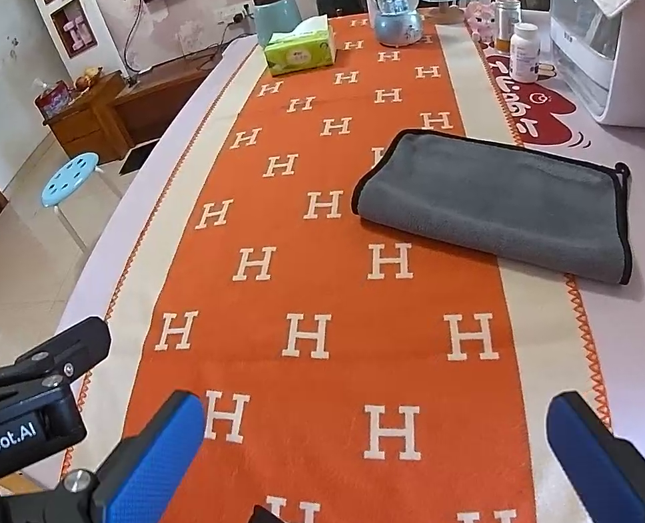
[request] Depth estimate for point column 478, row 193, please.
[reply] The distance between the camera and point column 478, row 193 comes out to 43.2cm.
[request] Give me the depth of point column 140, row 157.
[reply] Relative to the camera, point column 140, row 157 sits at a depth of 232.4cm.
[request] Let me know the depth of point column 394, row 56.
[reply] The camera sees point column 394, row 56 at a depth of 73.3cm.
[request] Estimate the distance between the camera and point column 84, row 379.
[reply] In this image, the depth of point column 84, row 379 is roughly 40.8cm.
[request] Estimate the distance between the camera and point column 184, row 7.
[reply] The estimated depth of point column 184, row 7 from the camera is 208.5cm.
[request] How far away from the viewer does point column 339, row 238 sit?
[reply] The distance between the camera and point column 339, row 238 comes out to 44.7cm.
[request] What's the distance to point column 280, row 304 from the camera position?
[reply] The distance between the camera and point column 280, row 304 comes out to 40.9cm.
